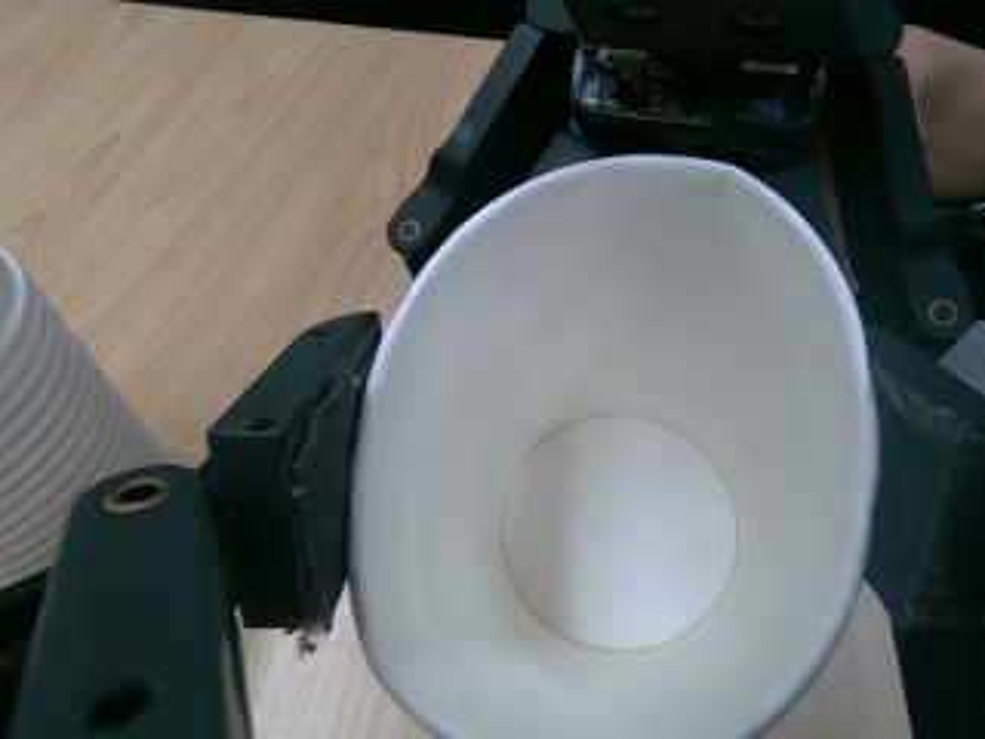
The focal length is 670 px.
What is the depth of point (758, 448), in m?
0.104
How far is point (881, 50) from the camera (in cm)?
14.1
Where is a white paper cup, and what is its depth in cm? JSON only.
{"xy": [617, 472], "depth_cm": 12.2}
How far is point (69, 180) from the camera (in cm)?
33.8
